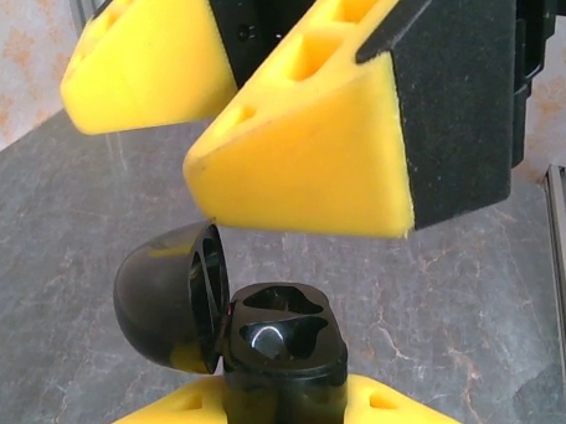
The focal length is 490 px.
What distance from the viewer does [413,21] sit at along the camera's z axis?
0.071 meters

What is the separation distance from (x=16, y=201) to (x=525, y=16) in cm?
59.9

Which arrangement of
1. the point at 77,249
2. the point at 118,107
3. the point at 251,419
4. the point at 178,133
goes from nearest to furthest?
the point at 251,419
the point at 118,107
the point at 77,249
the point at 178,133

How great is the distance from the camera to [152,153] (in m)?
0.667

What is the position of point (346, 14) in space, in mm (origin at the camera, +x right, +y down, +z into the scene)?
(11, -35, 88)

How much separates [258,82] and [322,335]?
4.4cm

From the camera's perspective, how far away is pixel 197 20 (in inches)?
6.13

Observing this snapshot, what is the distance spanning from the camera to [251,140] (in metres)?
0.079

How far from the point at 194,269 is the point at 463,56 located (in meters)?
0.055

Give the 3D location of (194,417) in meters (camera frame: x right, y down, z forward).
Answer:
(-0.013, 0.031, 0.072)

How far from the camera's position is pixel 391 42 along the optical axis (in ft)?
0.232

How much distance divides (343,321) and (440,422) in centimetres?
39.8

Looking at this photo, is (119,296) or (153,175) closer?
(119,296)

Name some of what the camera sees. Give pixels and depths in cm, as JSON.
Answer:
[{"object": "charging case", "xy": [279, 406], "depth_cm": 7.0}, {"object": "open black case", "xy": [279, 362], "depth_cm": 7.1}]

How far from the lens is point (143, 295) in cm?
7.2

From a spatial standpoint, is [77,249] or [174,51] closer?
[174,51]

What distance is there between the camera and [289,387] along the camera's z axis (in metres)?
0.069

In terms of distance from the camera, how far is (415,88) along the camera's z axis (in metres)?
0.076
